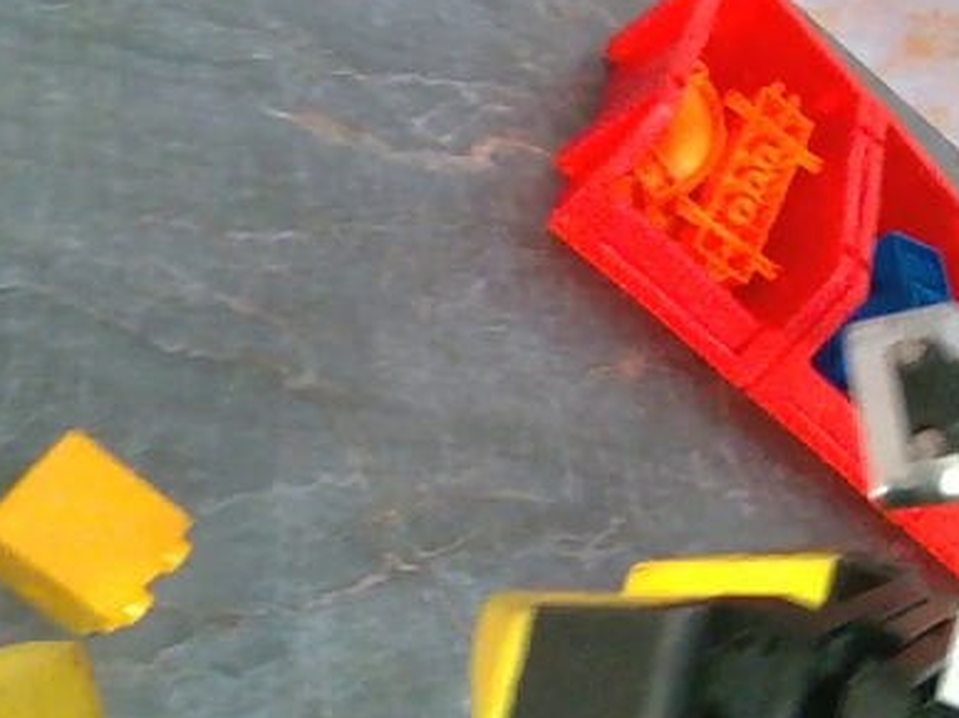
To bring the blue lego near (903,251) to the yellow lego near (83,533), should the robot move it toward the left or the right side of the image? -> left
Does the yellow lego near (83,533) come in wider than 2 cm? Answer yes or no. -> yes
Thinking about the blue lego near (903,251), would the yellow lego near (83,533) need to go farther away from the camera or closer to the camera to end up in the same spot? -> farther
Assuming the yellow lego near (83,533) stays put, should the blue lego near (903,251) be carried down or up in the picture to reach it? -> down
